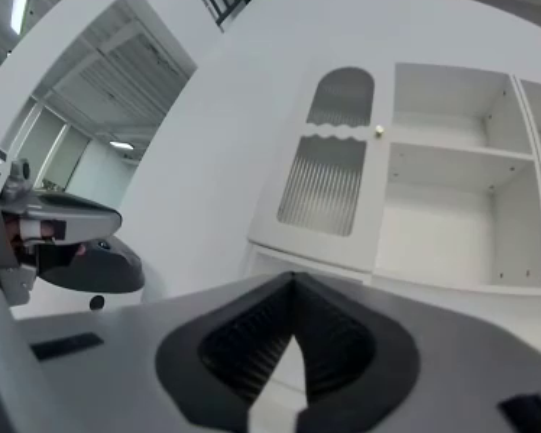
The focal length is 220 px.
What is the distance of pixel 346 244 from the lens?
1.464 feet

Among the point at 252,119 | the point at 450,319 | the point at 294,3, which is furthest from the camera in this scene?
the point at 294,3

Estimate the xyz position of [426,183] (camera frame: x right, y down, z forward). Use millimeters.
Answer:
(507, -89, 604)

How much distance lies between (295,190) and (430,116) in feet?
2.16

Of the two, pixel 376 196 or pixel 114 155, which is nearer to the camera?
pixel 376 196

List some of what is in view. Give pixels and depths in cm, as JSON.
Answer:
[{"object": "white cabinet", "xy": [441, 184], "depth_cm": 57.6}]

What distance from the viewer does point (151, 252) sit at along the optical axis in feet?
3.42

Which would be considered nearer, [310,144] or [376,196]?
[376,196]

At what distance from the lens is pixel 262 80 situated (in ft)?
3.58

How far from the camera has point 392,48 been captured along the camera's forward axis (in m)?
0.81

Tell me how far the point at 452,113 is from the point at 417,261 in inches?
22.83

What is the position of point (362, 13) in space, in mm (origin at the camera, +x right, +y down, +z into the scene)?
(603, -1341, 978)

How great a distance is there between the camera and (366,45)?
2.882ft

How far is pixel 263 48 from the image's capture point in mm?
1209

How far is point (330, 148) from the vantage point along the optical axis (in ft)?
1.70

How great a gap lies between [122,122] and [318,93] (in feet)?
14.66

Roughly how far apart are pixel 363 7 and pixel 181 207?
175.9 centimetres

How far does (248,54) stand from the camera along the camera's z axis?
4.126 feet
